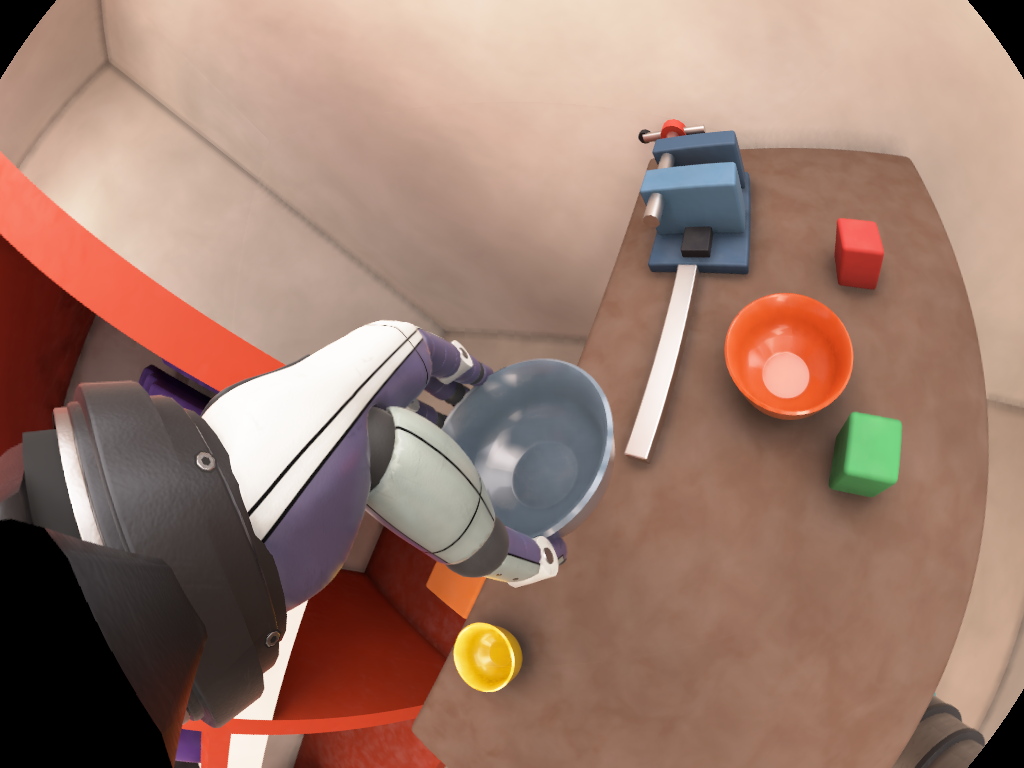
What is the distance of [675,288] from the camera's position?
37.5 centimetres

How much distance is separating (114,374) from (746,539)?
1.239m

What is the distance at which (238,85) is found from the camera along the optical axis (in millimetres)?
620

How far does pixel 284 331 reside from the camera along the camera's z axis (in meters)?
1.435

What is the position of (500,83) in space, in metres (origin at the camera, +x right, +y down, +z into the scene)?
(-0.023, -0.599, 0.540)

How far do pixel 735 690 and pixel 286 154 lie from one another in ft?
5.532

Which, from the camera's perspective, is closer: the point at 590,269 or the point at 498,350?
the point at 590,269

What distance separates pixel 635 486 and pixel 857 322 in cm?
29.5

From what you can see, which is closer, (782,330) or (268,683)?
(782,330)

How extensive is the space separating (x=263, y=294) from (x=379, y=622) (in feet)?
4.651

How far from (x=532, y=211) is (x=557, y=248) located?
0.495 ft

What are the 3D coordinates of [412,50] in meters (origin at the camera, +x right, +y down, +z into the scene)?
(-0.207, -0.694, 0.497)

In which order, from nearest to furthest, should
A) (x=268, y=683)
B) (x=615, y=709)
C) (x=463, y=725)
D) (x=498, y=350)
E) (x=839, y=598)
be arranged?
(x=839, y=598), (x=615, y=709), (x=463, y=725), (x=268, y=683), (x=498, y=350)

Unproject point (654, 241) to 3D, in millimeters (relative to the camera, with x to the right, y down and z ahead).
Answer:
(189, -189, 425)

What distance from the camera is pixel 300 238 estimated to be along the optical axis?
1.405m

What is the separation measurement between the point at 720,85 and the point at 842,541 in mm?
644

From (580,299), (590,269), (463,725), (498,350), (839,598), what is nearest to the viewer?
(839,598)

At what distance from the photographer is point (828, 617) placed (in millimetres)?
162

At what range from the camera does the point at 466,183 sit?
0.877 metres

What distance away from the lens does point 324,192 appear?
1140mm

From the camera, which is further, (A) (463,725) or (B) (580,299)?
(B) (580,299)

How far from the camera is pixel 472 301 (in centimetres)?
159.9

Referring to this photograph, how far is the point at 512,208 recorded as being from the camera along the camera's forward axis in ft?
2.993
